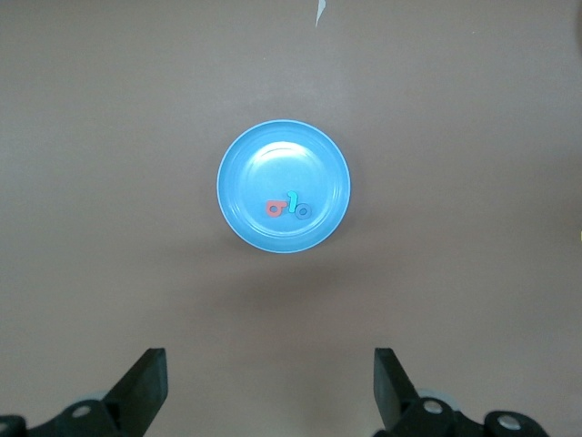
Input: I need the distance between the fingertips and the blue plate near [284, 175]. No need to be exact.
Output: 16 inches
